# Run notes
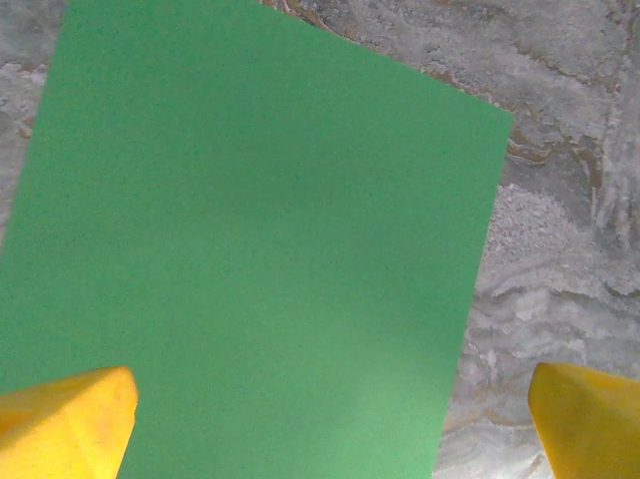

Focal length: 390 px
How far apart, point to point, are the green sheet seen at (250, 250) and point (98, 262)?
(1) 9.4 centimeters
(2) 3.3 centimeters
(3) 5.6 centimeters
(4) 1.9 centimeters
(3)
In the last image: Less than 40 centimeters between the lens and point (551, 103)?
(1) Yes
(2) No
(1)
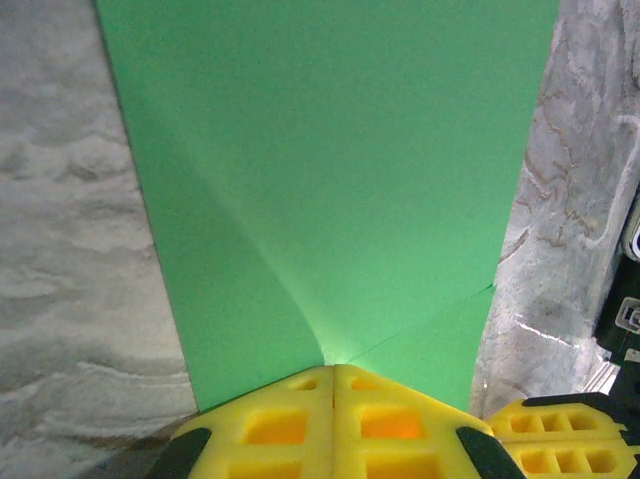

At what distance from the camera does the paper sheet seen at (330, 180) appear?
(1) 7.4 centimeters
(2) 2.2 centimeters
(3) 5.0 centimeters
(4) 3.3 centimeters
(1)
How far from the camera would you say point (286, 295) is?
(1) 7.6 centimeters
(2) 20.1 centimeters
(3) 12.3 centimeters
(1)
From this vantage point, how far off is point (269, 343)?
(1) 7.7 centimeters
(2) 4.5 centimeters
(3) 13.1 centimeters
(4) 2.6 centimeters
(1)
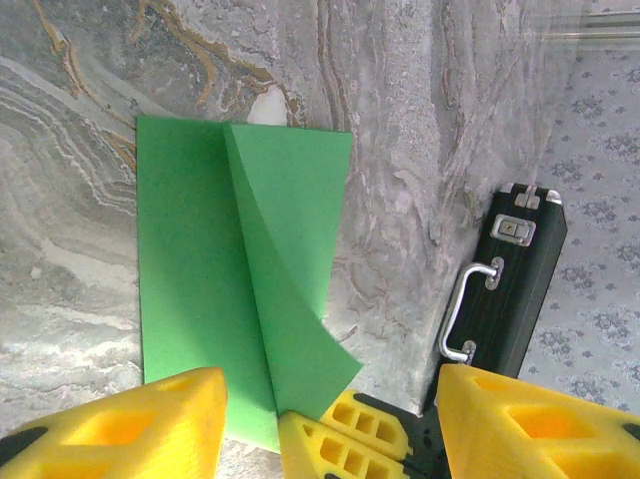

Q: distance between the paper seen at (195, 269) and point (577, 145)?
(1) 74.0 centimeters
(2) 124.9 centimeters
(1)
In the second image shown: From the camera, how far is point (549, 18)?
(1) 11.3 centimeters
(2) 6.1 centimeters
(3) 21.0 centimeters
(1)
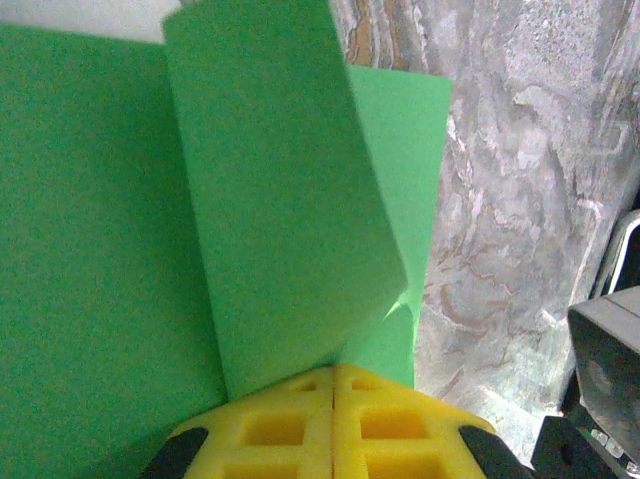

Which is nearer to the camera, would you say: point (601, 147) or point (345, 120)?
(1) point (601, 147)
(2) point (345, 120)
(2)
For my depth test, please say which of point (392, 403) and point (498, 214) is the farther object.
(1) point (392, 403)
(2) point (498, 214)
(2)
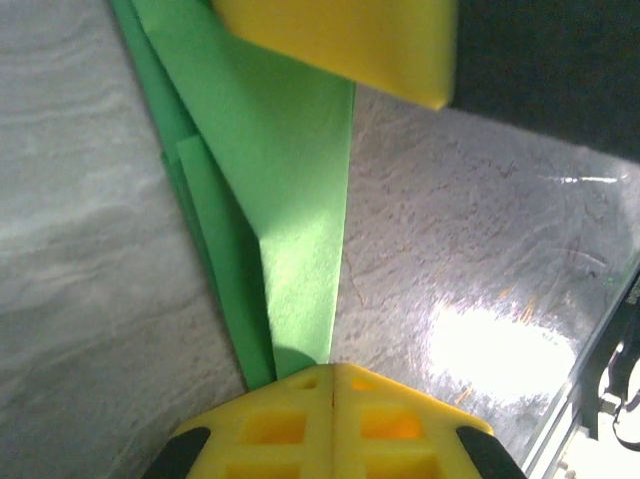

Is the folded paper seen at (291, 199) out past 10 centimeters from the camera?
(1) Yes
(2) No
(2)
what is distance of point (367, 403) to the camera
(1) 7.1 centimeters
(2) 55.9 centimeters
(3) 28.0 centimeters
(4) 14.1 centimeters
(1)
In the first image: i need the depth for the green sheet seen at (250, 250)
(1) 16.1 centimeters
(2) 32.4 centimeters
(1)
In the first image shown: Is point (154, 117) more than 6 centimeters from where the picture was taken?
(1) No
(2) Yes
(2)
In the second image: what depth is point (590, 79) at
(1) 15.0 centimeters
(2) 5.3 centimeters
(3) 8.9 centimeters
(1)
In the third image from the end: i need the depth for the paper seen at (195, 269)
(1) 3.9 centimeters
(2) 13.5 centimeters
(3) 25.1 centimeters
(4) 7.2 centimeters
(2)
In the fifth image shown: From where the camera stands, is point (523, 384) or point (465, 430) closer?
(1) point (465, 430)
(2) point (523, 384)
(1)
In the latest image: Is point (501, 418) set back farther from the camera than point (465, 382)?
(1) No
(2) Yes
(2)
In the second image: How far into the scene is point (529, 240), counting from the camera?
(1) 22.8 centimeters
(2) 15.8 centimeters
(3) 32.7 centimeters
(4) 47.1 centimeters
(2)
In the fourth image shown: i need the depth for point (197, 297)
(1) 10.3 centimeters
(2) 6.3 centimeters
(2)
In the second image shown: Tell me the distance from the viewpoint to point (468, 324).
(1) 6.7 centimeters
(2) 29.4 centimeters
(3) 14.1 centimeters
(3)
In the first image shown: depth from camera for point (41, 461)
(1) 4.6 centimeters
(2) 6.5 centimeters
(2)
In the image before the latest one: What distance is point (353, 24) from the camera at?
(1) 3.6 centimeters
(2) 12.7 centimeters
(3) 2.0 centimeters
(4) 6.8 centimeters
(4)
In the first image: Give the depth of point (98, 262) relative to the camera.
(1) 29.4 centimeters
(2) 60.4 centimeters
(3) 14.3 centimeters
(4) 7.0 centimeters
(3)
